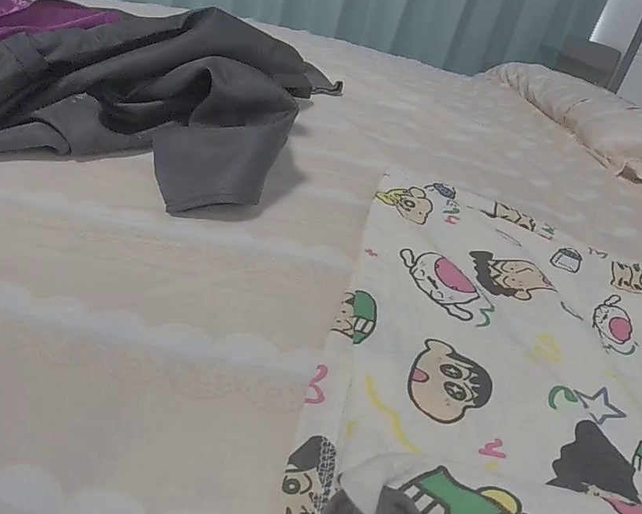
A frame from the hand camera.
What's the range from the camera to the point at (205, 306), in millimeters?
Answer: It's roughly 185 millimetres from the lens.
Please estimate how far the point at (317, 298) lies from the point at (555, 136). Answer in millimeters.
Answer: I get 668 millimetres.
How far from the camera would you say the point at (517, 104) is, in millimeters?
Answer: I'd estimate 826 millimetres.
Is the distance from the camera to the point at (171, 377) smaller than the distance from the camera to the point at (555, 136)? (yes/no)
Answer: Yes.
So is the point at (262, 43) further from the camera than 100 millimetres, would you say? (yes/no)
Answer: Yes.
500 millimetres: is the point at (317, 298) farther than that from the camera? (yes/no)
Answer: No.
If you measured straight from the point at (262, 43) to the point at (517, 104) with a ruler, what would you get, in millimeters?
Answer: Looks like 735 millimetres.
